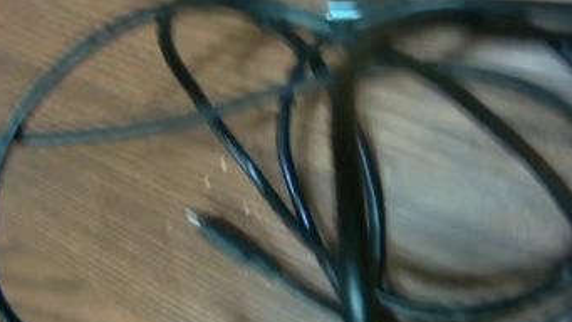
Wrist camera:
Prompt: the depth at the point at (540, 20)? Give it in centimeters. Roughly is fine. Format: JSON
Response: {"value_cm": 17}

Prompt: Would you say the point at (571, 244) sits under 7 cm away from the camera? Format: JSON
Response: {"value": false}

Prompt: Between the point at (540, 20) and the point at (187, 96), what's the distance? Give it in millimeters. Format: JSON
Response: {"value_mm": 127}

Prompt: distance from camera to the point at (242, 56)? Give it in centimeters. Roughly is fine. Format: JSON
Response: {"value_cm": 21}

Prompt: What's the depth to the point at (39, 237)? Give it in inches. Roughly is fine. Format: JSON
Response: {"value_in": 10}

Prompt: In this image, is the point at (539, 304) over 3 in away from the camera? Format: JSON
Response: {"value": true}

